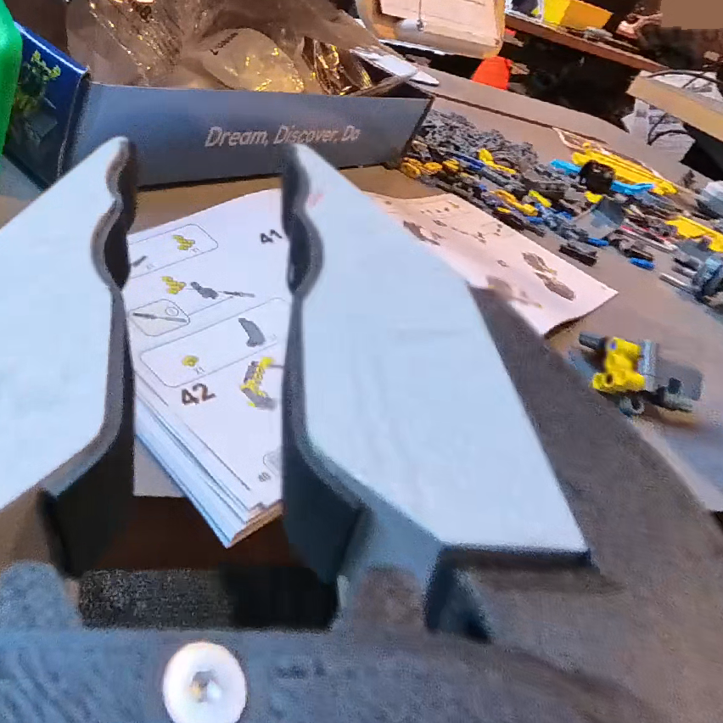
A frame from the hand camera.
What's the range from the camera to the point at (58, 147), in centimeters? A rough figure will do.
26 cm.
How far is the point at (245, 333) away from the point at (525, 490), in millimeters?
That's roughly 184 mm.
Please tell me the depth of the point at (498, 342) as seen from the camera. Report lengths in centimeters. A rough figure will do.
9 cm from the camera.
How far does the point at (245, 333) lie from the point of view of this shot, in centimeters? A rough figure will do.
The camera is 25 cm from the point at (245, 333).
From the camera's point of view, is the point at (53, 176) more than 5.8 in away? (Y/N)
Y
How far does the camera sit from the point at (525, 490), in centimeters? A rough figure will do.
8 cm or so.
